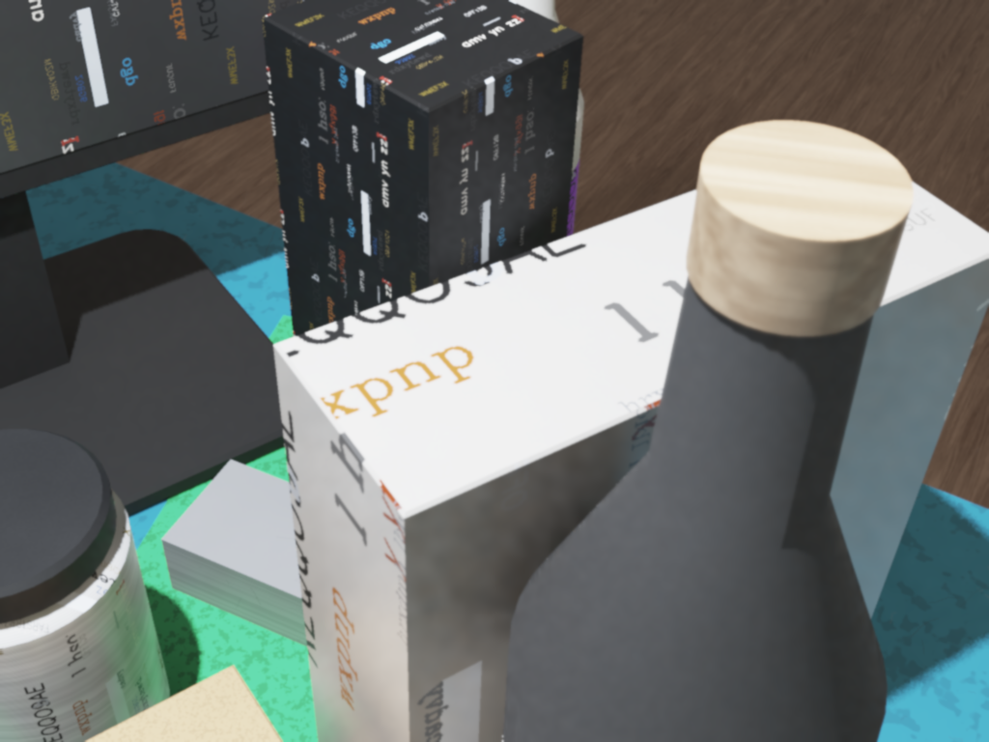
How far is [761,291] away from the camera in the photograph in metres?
0.182

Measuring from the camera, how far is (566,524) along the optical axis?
28.9cm

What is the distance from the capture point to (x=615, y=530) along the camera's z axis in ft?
0.765

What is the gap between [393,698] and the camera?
0.308 m

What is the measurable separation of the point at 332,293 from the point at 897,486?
0.200 metres

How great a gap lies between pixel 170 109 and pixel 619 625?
0.362 m

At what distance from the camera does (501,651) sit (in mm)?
308

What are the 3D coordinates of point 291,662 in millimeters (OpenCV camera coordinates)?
(-75, 107, 478)

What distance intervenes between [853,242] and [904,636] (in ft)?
1.177

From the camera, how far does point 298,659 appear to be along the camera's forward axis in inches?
18.86

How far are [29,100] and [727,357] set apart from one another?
371 mm

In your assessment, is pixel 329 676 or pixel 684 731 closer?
pixel 684 731

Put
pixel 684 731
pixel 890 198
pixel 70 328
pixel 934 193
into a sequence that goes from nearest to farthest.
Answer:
1. pixel 890 198
2. pixel 684 731
3. pixel 70 328
4. pixel 934 193

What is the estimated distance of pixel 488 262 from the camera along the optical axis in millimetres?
426

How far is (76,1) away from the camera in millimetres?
473

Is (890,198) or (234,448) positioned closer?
(890,198)

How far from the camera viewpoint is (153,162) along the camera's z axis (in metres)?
2.249

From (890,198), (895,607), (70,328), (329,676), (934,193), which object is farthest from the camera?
(934,193)

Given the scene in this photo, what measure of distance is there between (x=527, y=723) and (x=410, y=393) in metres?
0.074

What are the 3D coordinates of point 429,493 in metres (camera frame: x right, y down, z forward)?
(-0.013, 0.024, 0.259)

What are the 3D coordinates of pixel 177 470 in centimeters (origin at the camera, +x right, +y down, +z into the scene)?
(-13.0, 4.1, 53.3)

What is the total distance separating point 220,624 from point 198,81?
215mm
